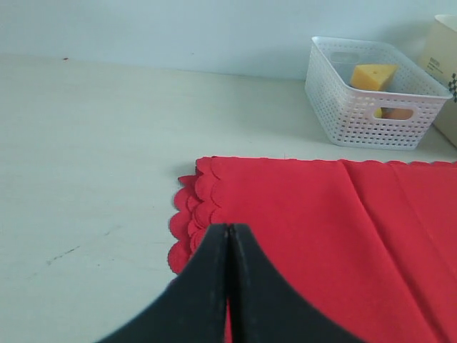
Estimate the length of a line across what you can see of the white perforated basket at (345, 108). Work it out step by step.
Actual size ≈ 22.2 cm
Edges: (305, 88), (445, 101)
Size in the image = sqrt((445 - 305)^2 + (101 - 88)^2) = 141 px
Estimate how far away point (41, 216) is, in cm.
34.1
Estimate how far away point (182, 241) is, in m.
0.330
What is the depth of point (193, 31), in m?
0.619
